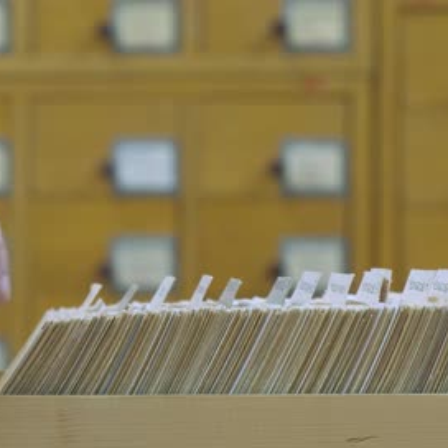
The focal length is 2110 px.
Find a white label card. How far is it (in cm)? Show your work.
Pixel: (142, 261)
Endpoints: (111, 269), (175, 252)
Apparent span = sqrt((175 - 111)^2 + (269 - 252)^2) = 66 px
True span: about 6.6 cm
Depth = focal length * true span / apparent span = 2110 * 6.6 / 66 = 211.0 cm
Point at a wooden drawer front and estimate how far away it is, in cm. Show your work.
Pixel: (261, 144)
Endpoints: (201, 162), (348, 116)
Apparent span = sqrt((348 - 201)^2 + (162 - 116)^2) = 154 px
True span: about 15.4 cm
Depth = focal length * true span / apparent span = 2110 * 15.4 / 154 = 211.0 cm
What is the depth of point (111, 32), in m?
2.126
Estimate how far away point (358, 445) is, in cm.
104.6
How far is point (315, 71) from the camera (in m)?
2.117
